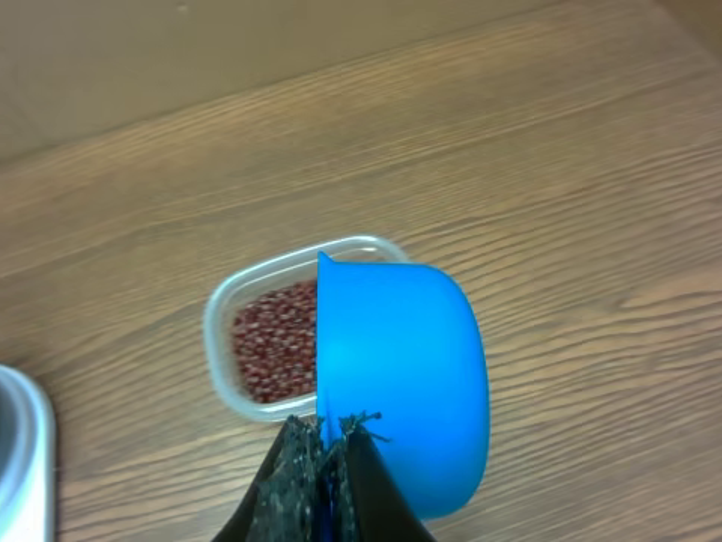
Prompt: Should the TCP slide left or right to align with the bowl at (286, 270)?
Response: left

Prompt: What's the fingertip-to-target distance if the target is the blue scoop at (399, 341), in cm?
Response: 2.5

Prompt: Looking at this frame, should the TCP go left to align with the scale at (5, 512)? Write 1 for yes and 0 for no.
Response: 1

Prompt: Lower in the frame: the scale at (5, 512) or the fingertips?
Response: the scale at (5, 512)

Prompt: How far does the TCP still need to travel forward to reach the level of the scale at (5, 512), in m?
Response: 0.172

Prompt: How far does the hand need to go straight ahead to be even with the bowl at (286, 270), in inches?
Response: 10.8

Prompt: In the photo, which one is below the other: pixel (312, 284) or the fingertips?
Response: the fingertips

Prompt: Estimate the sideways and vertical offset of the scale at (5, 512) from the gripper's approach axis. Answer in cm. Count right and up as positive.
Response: (-24.2, -23.6)

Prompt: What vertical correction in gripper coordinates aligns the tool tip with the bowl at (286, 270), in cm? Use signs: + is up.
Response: -8.8

